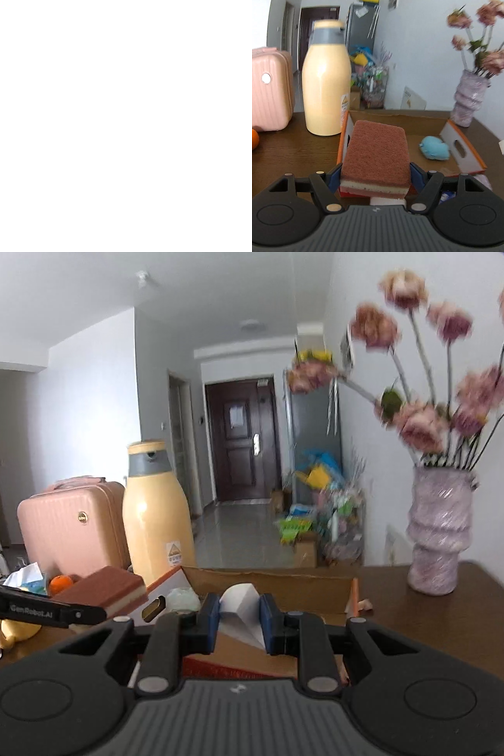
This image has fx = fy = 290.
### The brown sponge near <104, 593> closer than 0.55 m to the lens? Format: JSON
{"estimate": true}

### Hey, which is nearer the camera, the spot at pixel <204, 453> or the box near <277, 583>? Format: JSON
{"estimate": "box near <277, 583>"}

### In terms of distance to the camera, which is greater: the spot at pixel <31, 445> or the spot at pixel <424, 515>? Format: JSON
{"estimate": "spot at pixel <31, 445>"}

